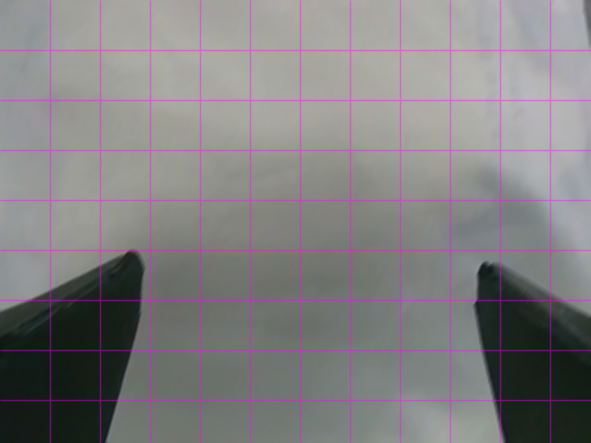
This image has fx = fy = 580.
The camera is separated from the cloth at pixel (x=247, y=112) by 22.8cm.
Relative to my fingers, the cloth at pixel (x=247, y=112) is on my left.
